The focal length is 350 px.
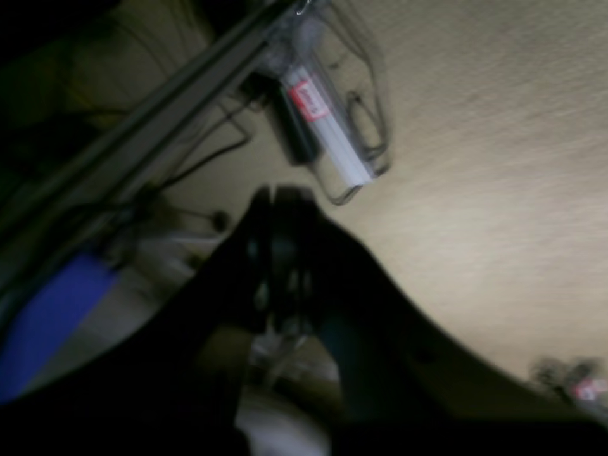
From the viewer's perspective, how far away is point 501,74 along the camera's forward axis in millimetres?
551

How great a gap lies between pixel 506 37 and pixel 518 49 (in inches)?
1.02

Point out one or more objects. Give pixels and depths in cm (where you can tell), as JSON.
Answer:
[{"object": "metal rail", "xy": [153, 133], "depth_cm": 34.8}, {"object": "clear packet", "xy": [329, 120]}]

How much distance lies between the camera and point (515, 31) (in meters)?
0.511

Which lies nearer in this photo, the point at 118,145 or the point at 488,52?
the point at 118,145

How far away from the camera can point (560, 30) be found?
494mm

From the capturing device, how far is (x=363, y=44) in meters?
0.585

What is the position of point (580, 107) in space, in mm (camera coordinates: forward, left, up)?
(545, -426, 186)

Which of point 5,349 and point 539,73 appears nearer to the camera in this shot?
point 5,349

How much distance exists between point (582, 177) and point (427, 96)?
0.300 metres

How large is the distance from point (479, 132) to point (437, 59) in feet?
0.480

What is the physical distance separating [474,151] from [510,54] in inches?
6.44

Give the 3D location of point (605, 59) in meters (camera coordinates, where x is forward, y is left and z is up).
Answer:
(0.497, -0.424, 0.237)

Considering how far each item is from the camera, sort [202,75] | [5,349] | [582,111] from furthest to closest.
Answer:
[582,111]
[202,75]
[5,349]

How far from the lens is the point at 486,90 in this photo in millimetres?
574

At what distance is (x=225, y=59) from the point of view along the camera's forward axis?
42.2 centimetres

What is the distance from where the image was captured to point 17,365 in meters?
0.257

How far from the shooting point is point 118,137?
32.7 centimetres
